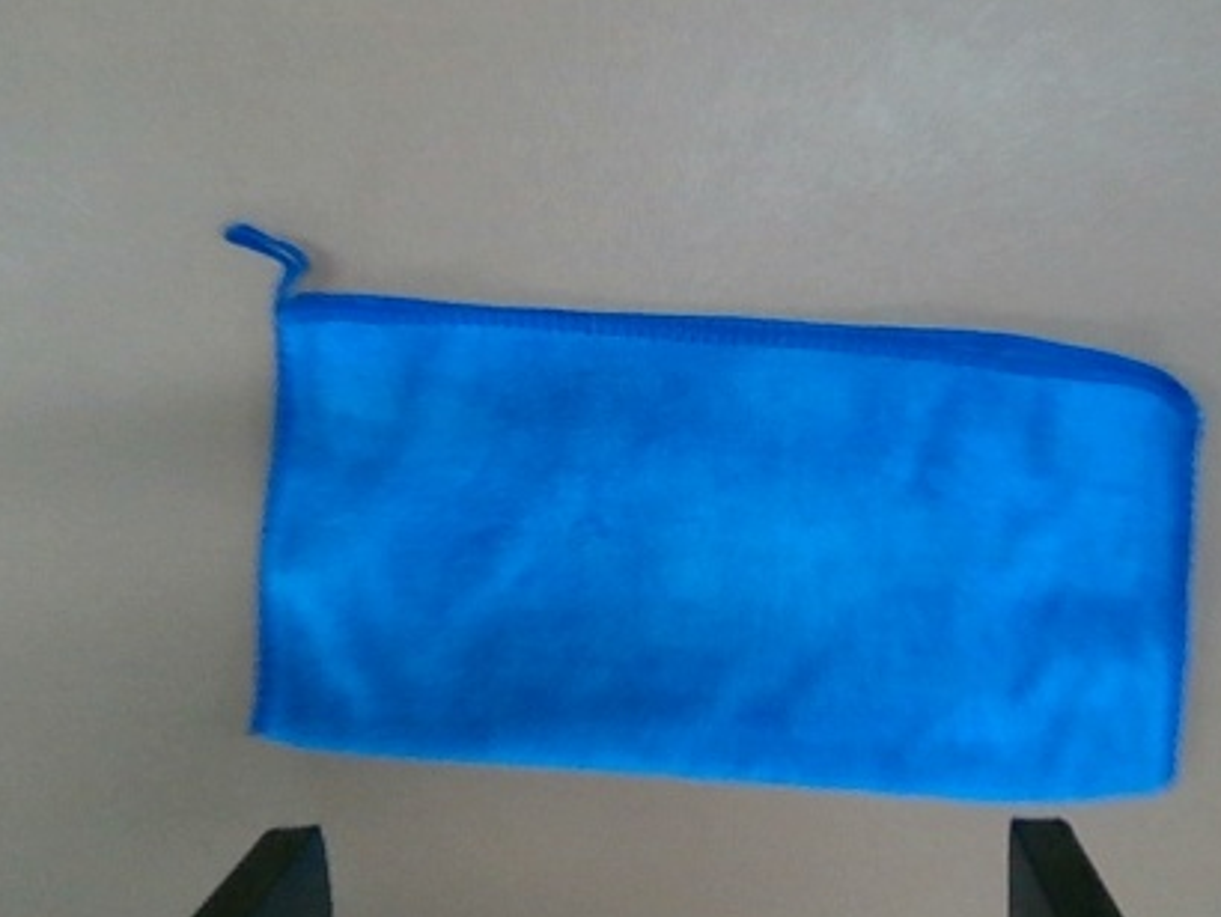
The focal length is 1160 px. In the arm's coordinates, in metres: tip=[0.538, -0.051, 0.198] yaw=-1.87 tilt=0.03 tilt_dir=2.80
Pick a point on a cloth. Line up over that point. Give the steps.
Cloth: pixel (683, 546)
Where the gripper would land: (706, 522)
Error right in the image ≈ -0.008 m
Error up in the image ≈ -0.008 m
Image right, in the arm's axes = (cos(yaw), sin(yaw)) = (cos(-1.87), sin(-1.87)) = (-0.295, -0.956)
Image up, in the arm's axes = (-sin(yaw), cos(yaw)) = (0.956, -0.295)
Move = error right × image right + error up × image up = -0.008 × (-0.295, -0.956) + (-0.008) × (0.956, -0.295) = (-0.005, 0.010) m
Goal = tip + move = (0.538, -0.051) + (-0.005, 0.010) = (0.533, -0.041) m
Distance to move = √((-0.005)² + 0.010²) = 0.011 m
Lined up already (within 0.02 m)? 0.011 < 0.02, so yes
